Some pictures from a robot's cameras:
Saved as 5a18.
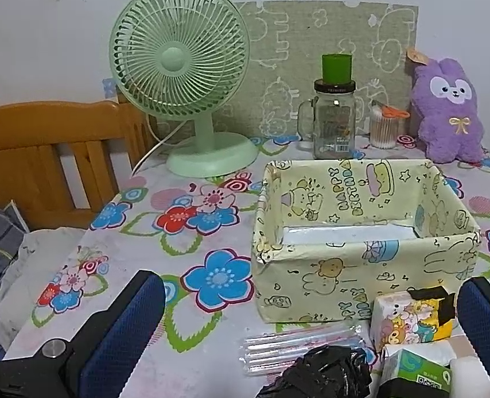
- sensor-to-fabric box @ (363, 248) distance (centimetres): 26.1
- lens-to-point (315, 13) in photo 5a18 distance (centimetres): 61.7
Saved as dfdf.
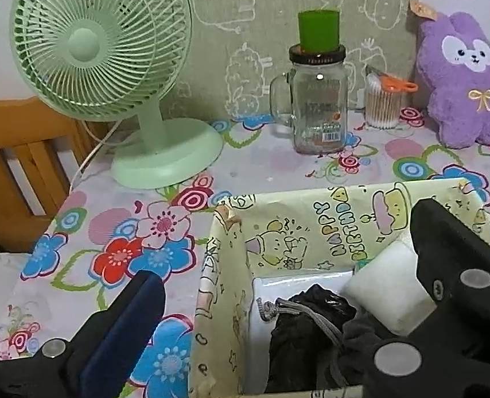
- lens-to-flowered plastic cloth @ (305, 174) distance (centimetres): 44.4
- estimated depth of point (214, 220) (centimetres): 24.3
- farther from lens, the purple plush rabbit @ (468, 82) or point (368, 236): purple plush rabbit @ (468, 82)
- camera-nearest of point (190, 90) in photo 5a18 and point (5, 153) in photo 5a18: point (190, 90) in photo 5a18
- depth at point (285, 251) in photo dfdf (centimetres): 28.1
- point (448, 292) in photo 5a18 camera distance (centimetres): 26.2
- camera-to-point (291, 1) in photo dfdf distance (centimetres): 47.5
